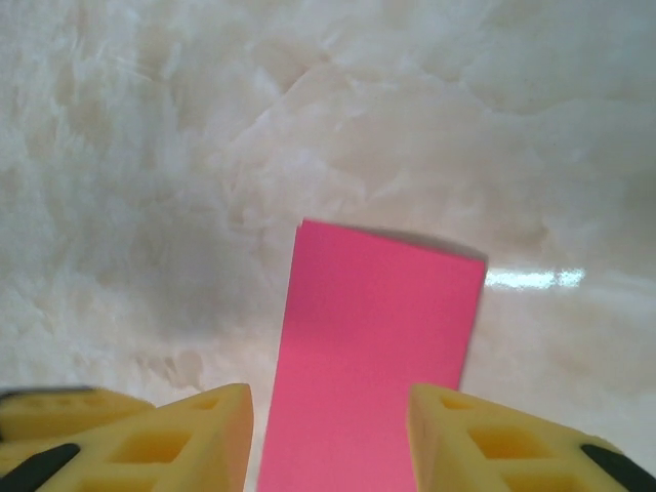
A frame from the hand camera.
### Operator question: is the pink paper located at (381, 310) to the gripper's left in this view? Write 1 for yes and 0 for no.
0

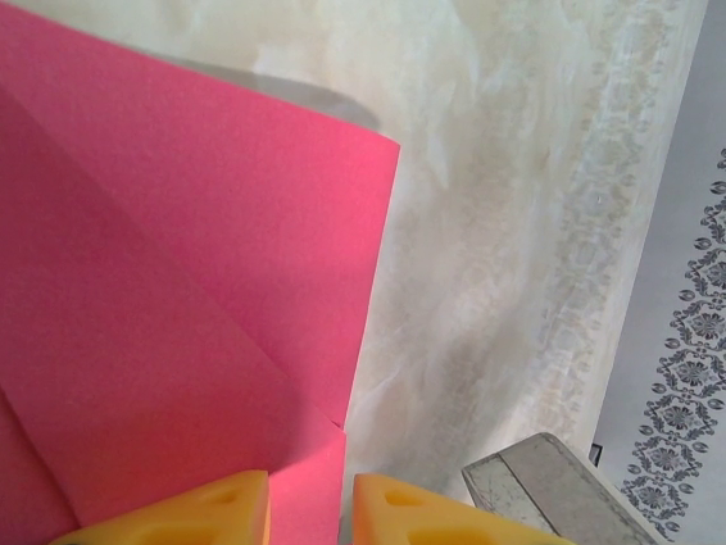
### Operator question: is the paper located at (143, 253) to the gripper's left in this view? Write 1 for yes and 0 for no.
1

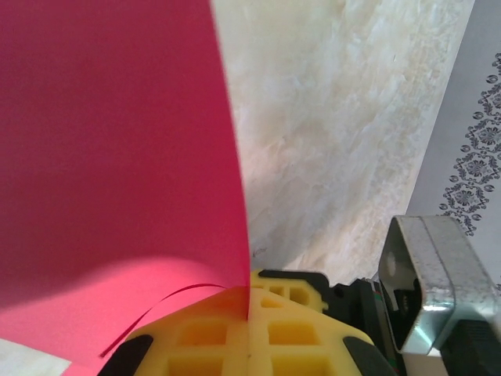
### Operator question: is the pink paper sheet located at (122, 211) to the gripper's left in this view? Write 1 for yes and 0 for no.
1

